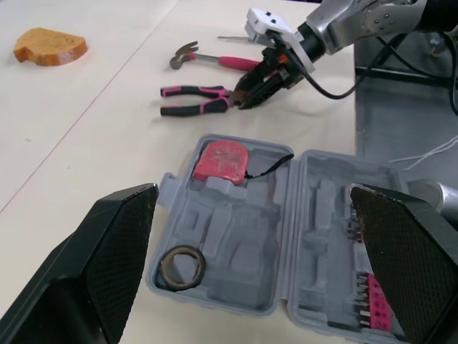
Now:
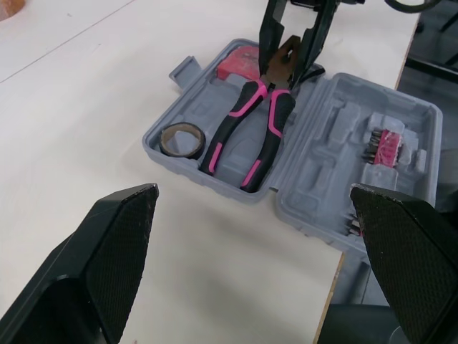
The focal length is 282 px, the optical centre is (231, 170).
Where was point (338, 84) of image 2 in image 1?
[308, 163]
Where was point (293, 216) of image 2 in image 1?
[308, 326]
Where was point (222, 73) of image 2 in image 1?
[200, 177]
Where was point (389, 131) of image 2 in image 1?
hidden
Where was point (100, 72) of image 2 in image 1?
[78, 201]
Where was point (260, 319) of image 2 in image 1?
out of view
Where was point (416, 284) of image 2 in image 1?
on the gripper
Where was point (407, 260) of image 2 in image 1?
on the gripper
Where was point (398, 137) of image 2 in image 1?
hidden
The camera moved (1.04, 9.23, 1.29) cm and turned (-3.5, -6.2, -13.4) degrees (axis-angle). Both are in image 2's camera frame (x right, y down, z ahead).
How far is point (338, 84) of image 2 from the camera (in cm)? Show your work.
Match in image 1: (308, 163)
Lens distortion: small
With the camera's turn undone = (308, 163) rotated by (3.5, 6.2, 13.4) degrees = (343, 168)
Disparity in y = 168 - 84 = 84 px
Pixels from centre = 168 - 170 = -2 px
Depth = (focal length · move down - pixels from centre · move ahead) / disparity = (282 · 9.23 - (-2) · 1.29) / 84 = (2602.86 - (-2.58)) / 84 = 2605.44 / 84 = 31.0 cm
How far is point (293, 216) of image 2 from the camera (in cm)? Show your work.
Match in image 1: (308, 326)
Lens distortion: small
With the camera's turn undone = (308, 326) rotated by (3.5, 6.2, 13.4) degrees = (302, 325)
Disparity in y = 325 - 216 = 109 px
Pixels from centre = 325 - 170 = 155 px
Depth = (focal length · move down - pixels from centre · move ahead) / disparity = (282 · 9.23 - 155 · 1.29) / 109 = (2602.86 - 199.95) / 109 = 2402.91 / 109 = 22.0 cm
